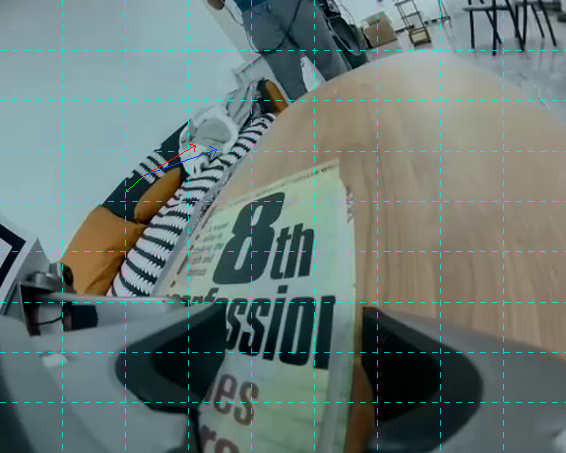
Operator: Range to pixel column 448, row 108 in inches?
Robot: 6.2 inches
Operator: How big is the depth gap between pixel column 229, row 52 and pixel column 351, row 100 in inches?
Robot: 45.5 inches
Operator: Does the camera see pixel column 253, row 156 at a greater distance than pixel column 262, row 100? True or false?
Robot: False
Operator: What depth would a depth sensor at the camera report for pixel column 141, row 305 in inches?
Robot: 4.3 inches
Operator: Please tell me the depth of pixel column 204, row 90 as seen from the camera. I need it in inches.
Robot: 53.5 inches
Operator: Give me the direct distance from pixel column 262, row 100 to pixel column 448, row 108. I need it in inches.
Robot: 44.5 inches
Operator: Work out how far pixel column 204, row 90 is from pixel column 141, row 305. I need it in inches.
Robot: 70.8 inches
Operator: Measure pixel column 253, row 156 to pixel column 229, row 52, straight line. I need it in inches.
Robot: 75.0 inches
